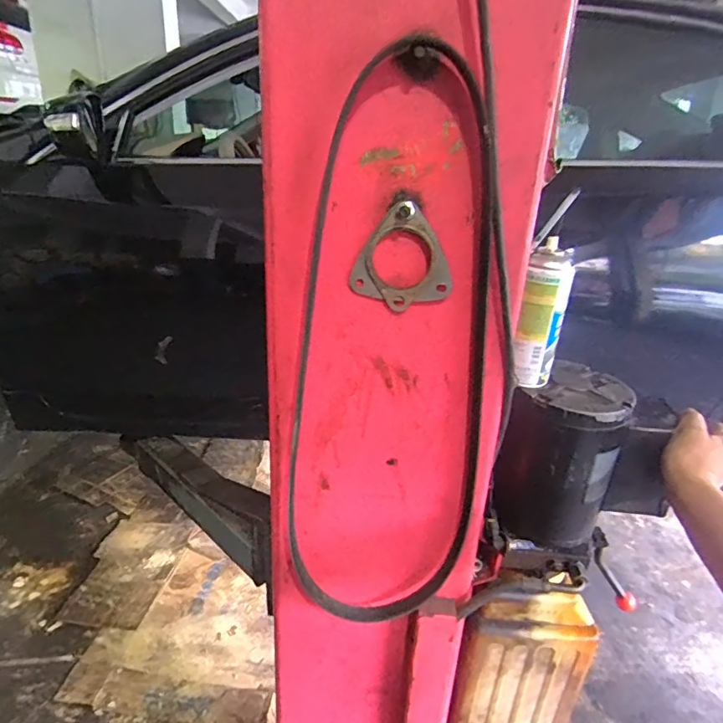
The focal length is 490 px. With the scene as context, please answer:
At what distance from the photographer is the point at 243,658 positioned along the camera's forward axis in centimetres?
178.3

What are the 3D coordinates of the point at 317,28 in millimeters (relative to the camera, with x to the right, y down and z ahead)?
(-40, -306, 453)

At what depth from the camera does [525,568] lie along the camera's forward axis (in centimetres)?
72.1

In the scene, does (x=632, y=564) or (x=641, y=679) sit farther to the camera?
(x=632, y=564)

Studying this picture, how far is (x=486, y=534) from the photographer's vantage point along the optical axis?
677mm

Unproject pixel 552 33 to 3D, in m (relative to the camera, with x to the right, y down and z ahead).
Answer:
(0.169, -0.289, 0.435)

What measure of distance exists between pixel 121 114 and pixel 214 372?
0.77m

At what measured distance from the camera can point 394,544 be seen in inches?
26.34

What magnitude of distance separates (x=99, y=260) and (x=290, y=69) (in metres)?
1.20

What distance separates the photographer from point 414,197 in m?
0.50

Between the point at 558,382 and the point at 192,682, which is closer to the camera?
the point at 558,382

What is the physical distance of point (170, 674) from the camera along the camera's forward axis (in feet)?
5.59

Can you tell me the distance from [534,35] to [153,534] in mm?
2452

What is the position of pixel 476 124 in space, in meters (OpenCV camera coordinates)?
(0.106, -0.219, 0.456)

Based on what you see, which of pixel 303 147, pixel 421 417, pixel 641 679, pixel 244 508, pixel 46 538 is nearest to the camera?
pixel 303 147

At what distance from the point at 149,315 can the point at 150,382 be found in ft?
0.72

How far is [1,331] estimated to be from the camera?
1377 mm

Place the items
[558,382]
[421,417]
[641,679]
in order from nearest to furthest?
[421,417] → [558,382] → [641,679]

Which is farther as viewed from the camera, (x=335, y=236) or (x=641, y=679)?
(x=641, y=679)

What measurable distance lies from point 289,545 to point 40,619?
5.938 feet

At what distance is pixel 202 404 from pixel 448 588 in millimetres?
1140

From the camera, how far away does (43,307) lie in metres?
1.41

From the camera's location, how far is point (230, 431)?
1647 mm
